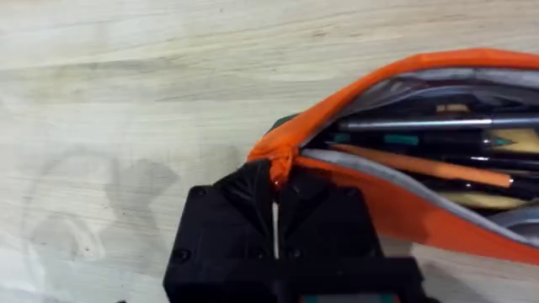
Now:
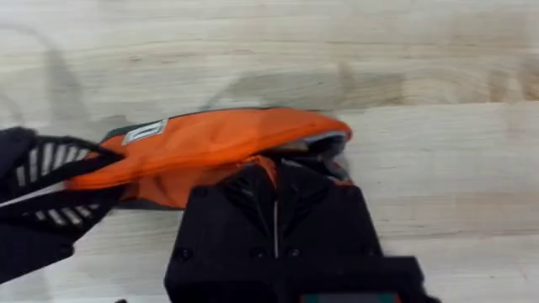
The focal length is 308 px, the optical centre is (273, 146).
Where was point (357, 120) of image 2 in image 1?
out of view
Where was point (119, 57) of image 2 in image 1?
[303, 32]
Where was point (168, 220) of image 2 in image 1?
hidden
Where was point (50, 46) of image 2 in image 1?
[236, 24]
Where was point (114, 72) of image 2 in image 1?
[296, 48]
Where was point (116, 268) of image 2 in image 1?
hidden
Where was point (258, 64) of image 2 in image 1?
[478, 32]
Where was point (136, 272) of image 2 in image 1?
hidden
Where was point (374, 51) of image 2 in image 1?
out of view
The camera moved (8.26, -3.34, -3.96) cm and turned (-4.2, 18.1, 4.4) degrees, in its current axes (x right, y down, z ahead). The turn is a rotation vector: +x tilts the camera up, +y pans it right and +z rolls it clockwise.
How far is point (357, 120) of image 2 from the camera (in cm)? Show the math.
Match in image 1: out of view, so can't triangulate
Depth ≈ 30.6 cm
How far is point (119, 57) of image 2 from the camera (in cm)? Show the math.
Match in image 1: (303, 32)
Lens distortion: small
Corrected for the turn = (303, 32) rotated by (4.2, -18.1, -4.4) degrees = (194, 4)
Shift in x = 194 - 119 = 75 px
Pixels from centre = 194 - 273 = -79 px
Depth = (focal length * move right - pixels from centre * move ahead) / shift = (308 * 8.26 - (-79) * (-3.96)) / 75 = (2544.08 - 312.84) / 75 = 2231.24 / 75 = 29.7 cm
